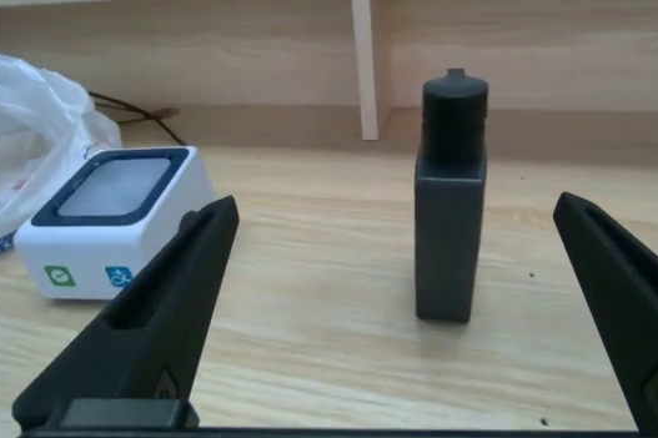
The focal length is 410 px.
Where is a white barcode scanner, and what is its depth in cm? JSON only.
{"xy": [110, 219], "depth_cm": 27.6}
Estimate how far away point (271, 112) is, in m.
0.576
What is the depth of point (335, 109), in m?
0.561
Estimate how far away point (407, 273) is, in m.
0.297
